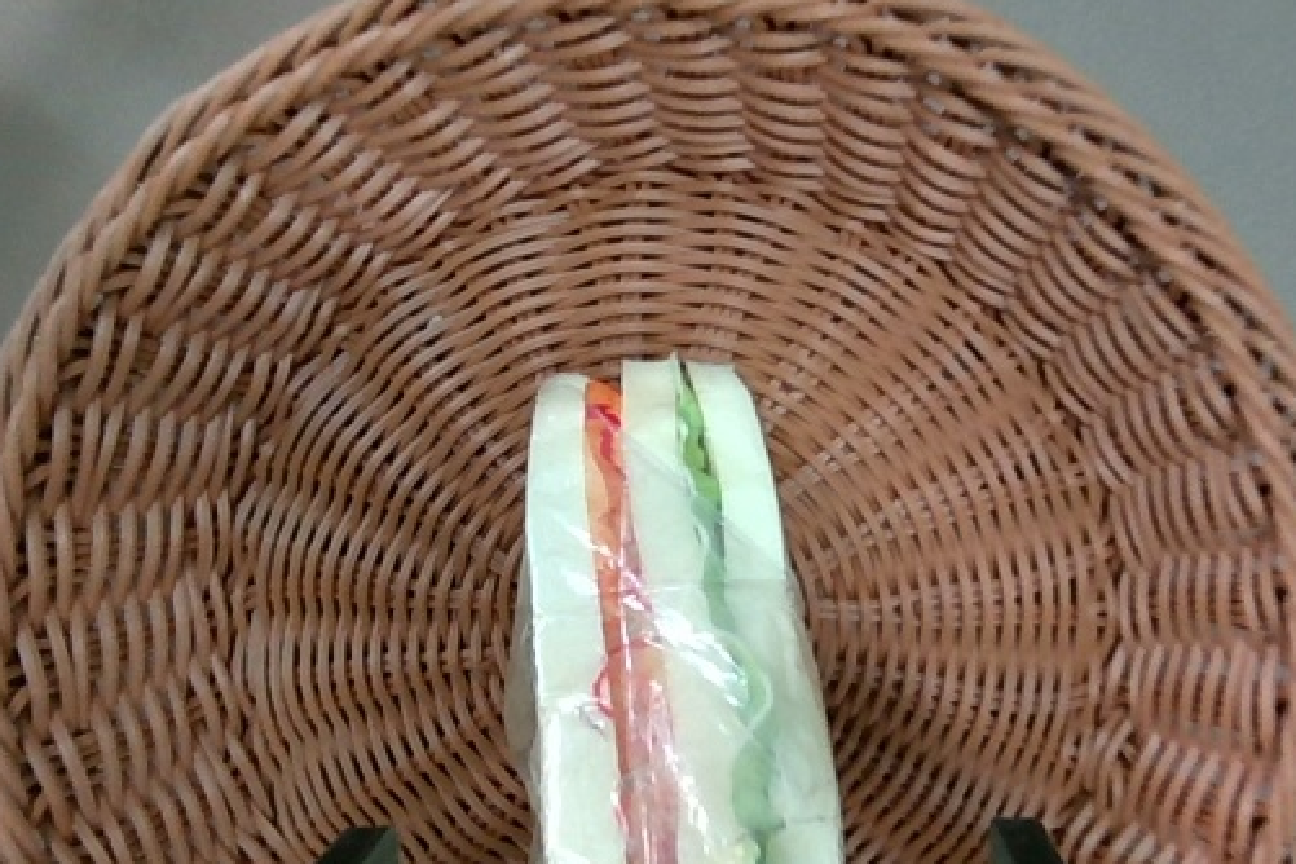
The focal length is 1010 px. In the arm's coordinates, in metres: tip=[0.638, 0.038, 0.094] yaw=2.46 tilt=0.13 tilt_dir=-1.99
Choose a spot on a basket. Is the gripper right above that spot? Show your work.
Basket: pixel (267, 353)
Spot straight below the gripper: (691, 779)
Error right in the image ≈ -0.113 m
Error up in the image ≈ 0.079 m
Image right, in the arm's axes = (cos(yaw), sin(yaw)) = (cos(2.46), sin(2.46)) = (-0.777, 0.630)
Image up, in the arm's axes = (-sin(yaw), cos(yaw)) = (-0.630, -0.777)
Move = error right × image right + error up × image up = -0.113 × (-0.777, 0.630) + 0.079 × (-0.630, -0.777) = (0.038, -0.133) m
Target = tip + move = (0.638, 0.038) + (0.038, -0.133) = (0.676, -0.095) m
Length of the move = √(0.038² + (-0.133)²) = 0.138 m
Lined up (within 0.02 m)? 0.138 ≥ 0.02, so no
